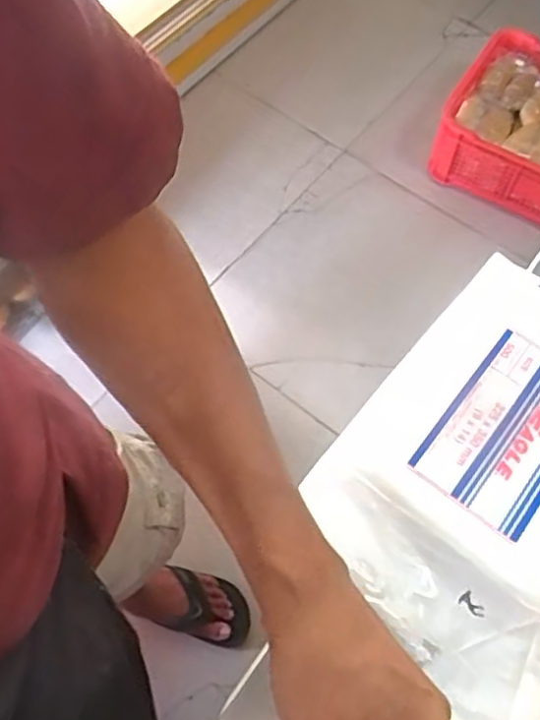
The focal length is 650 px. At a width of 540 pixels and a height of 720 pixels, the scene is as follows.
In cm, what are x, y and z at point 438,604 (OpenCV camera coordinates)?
(12.0, 17.4, 45.7)

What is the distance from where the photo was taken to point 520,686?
0.429 m

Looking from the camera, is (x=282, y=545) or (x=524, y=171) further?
(x=524, y=171)

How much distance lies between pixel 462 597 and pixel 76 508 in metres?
0.273

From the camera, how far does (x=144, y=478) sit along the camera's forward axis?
0.604 m

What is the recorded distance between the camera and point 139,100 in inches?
10.52

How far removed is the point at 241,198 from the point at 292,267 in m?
0.205

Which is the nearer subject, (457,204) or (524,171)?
(524,171)

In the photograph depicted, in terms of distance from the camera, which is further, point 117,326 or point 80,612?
point 80,612

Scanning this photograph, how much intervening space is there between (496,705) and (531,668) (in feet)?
0.112

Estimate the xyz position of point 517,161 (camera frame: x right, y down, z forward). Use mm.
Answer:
(506, -404, 1287)

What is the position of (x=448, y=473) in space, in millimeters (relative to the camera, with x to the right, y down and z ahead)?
(134, 85, 481)

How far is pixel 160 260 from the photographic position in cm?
32.1

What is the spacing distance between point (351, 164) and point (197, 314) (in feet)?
4.139

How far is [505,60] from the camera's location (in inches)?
52.90

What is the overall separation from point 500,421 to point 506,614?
14.0 cm

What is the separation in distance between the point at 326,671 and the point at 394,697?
0.032 meters

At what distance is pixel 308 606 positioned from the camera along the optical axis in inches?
11.02

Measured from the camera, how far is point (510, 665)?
43.4 cm

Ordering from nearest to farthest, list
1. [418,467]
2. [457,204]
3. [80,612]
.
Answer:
[80,612], [418,467], [457,204]

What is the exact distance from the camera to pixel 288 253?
4.657ft

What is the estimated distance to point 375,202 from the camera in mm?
1449

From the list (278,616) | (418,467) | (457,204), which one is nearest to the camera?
(278,616)
